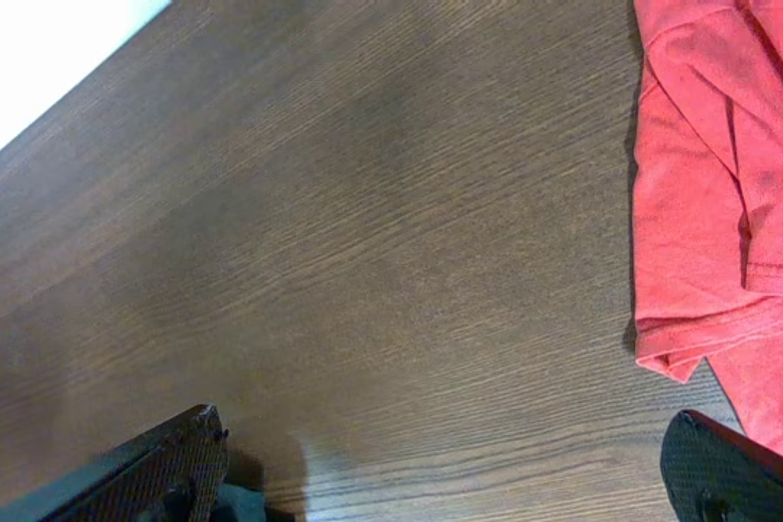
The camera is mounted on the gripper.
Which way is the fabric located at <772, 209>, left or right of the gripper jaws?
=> Should be right.
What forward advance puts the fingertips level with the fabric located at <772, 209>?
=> The fabric located at <772, 209>: 0.148 meters.
